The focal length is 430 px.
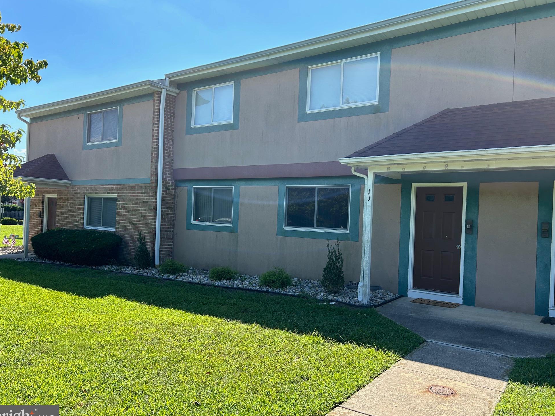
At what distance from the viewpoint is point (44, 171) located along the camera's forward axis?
49.4ft

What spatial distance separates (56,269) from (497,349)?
437 inches

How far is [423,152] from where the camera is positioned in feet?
23.7

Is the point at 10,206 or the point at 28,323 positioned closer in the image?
the point at 28,323

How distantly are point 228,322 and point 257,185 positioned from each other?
5.24 m

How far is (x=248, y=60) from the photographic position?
11085 millimetres

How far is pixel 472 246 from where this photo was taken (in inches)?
330

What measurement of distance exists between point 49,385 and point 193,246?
862 centimetres

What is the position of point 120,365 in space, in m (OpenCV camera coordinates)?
(-1.75, 1.76, 4.78)

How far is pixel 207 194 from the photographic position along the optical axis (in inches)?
495

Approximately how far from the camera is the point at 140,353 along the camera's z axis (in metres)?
5.19

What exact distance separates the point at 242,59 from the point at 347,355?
840 cm

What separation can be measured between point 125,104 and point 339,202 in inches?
325

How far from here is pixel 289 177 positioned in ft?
35.3

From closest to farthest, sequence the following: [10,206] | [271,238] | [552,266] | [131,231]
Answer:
[552,266]
[271,238]
[131,231]
[10,206]

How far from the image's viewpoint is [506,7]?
7.99 meters

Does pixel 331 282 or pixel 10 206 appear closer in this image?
pixel 331 282

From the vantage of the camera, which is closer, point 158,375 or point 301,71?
point 158,375

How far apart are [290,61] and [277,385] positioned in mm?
8510

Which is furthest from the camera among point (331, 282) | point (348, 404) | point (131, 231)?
point (131, 231)

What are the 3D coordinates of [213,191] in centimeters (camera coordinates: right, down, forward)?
(-187, -47, 1244)

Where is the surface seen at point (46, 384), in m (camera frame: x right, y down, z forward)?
(-2.25, 1.72, 4.18)

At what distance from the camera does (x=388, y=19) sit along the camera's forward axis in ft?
29.4
